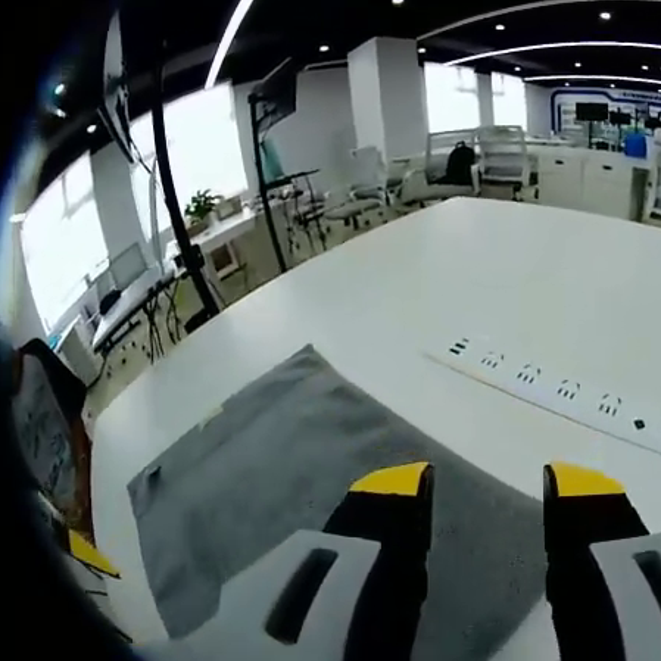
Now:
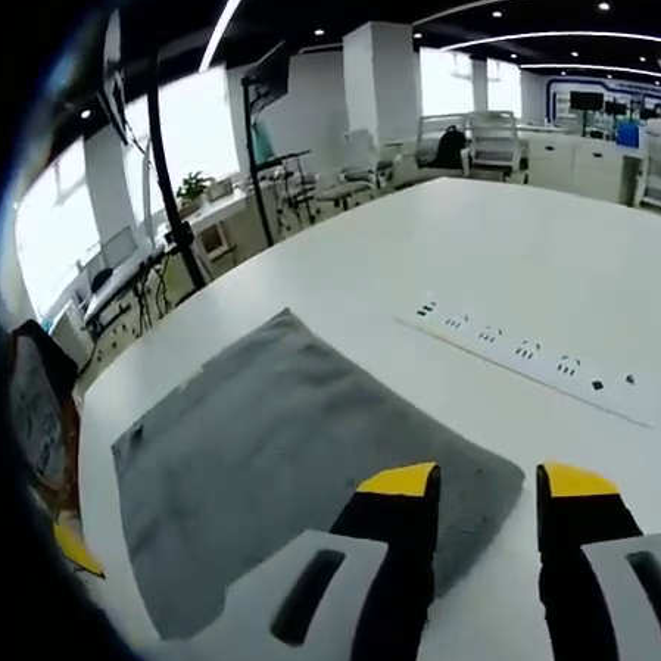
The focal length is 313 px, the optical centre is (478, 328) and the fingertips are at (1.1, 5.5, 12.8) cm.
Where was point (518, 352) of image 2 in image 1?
[560, 393]
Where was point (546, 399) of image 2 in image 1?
[591, 442]
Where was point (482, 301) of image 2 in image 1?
[503, 330]
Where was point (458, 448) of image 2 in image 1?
[487, 486]
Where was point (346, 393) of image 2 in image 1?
[380, 440]
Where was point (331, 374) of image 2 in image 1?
[363, 419]
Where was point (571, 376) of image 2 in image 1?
[614, 415]
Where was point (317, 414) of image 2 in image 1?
[350, 461]
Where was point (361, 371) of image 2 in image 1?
[394, 415]
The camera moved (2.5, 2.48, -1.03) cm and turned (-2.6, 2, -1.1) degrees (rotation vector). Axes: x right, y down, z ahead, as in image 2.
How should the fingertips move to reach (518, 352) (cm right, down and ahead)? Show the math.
Match in image 1: (560, 393)
Lens distortion: small
With the camera's turn undone = (560, 393) rotated by (2.6, -2, 1.1) degrees = (547, 379)
Disparity in x = 547 − 518 = 29 px
Pixels from centre = 547 − 478 = 69 px
Depth = (focal length × move right − pixels from centre × move ahead) / disparity = (313 × 2.5 − 69 × (-1.03)) / 29 = (782.5 − (-71.07)) / 29 = 853.57 / 29 = 29.4 cm
Right of the camera = (x − centre x) × depth / focal length = (518 − 478) × 29.4 / 313 = 3.8 cm
Down from the camera = (y − centre y) × depth / focal length = (352 − 328) × 29.4 / 313 = 2.3 cm
Offset = (right, down, depth) − fingertips = (3.8, 2.3, 29.4) − (1.1, 5.5, 12.8) = (2.7, -3.2, 16.6) cm
If I closed now, would that point be between the fingertips? no
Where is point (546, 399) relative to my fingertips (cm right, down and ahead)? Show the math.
Match in image 1: (591, 442)
Lens distortion: too large to triangulate
Depth by eye ≈ 24.8 cm
Right of the camera ≈ 5.6 cm
Down from the camera ≈ 5.8 cm
Offset = (right, down, depth) − fingertips = (5.6, 5.8, 24.8) − (1.1, 5.5, 12.8) = (4.5, 0.3, 12.0) cm
If I closed now, would that point be between the fingertips? no
